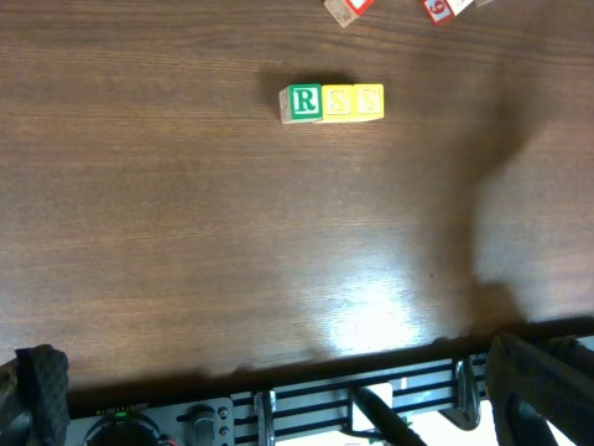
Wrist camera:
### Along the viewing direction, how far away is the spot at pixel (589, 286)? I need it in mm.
approx. 545 millimetres

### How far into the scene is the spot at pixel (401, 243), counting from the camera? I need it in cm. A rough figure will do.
approx. 44 centimetres

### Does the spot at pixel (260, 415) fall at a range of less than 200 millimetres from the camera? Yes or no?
no

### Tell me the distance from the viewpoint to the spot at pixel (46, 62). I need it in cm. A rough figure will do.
approx. 31 centimetres

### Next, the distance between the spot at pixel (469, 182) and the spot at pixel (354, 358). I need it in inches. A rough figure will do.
approx. 9 inches

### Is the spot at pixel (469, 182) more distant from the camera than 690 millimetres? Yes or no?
no

